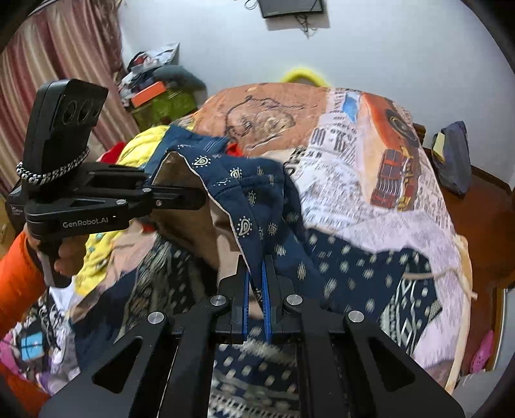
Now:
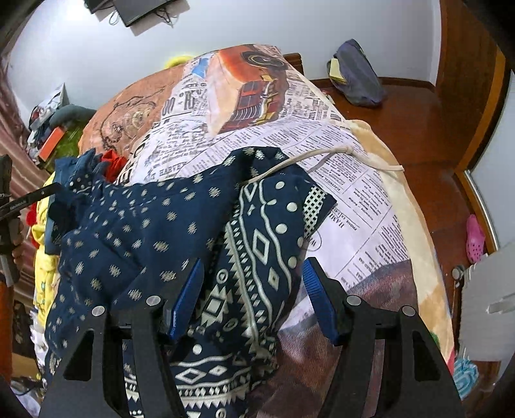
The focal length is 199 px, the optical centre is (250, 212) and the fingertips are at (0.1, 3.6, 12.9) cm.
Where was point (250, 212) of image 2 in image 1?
[404, 305]
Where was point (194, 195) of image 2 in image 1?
[373, 274]
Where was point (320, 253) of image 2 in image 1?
[422, 342]
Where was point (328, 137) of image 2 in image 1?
[447, 252]
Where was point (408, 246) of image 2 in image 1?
[456, 351]
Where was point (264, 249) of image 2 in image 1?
[407, 337]
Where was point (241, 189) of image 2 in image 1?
[400, 282]
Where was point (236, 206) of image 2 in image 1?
[395, 292]
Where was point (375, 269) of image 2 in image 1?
[439, 360]
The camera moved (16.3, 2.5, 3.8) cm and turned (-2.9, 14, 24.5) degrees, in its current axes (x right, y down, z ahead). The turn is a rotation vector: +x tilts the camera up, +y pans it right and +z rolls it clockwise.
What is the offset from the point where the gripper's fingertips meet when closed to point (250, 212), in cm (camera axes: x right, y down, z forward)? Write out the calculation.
Same point in image 1: (404, 305)
Lens distortion: too large to triangulate
Depth by eye ≈ 17.0 cm
Right of the camera = (x - centre x) × depth / focal length = (250 - 250) × 17.0 / 199 = 0.0 cm
Down from the camera = (y - centre y) × depth / focal length = (212 - 212) × 17.0 / 199 = 0.0 cm
Offset = (right, down, depth) - fingertips = (0.0, 0.0, 17.0) - (0.1, 3.6, 12.9) = (-0.1, -3.6, 4.1) cm
Would the fingertips close on that exact spot? no
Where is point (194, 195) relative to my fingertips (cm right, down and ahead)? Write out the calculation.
Same point in image 1: (373, 274)
Lens distortion: too large to triangulate
Depth by eye ≈ 18.9 cm
Right of the camera ≈ -5.5 cm
Down from the camera ≈ -1.7 cm
Offset = (right, down, depth) - fingertips = (-5.5, -1.7, 18.9) - (0.1, 3.6, 12.9) = (-5.6, -5.3, 6.0) cm
Would the fingertips close on that exact spot? no
